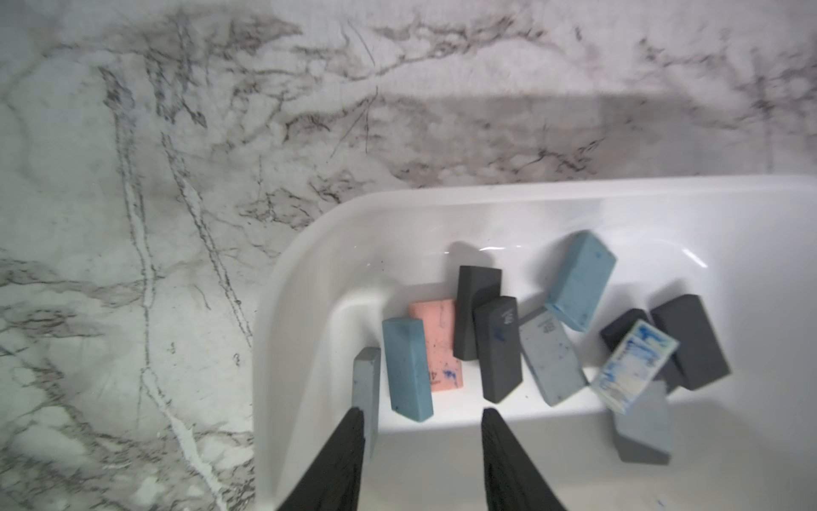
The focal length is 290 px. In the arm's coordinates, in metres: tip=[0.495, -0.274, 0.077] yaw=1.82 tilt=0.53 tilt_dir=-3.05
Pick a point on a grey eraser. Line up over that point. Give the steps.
Grey eraser: pixel (366, 385)
Spot straight below the gripper: (410, 381)
Error right in the picture ≈ -0.021 m
Error up in the picture ≈ -0.004 m
Picture right, in the arm's axes = (cos(yaw), sin(yaw)) = (cos(1.82), sin(1.82)) = (-0.247, 0.969)
Picture up, in the arm's axes = (-sin(yaw), cos(yaw)) = (-0.969, -0.247)
Move = error right × picture right + error up × picture up = -0.021 × (-0.247, 0.969) + (-0.004) × (-0.969, -0.247) = (0.009, -0.019) m
Goal = tip + move = (0.495, -0.274) + (0.009, -0.019) = (0.504, -0.293) m
Length of the move = √(0.009² + (-0.019)²) = 0.021 m
Lined up to begin with (within 0.02 m)? 0.021 ≥ 0.02, so no
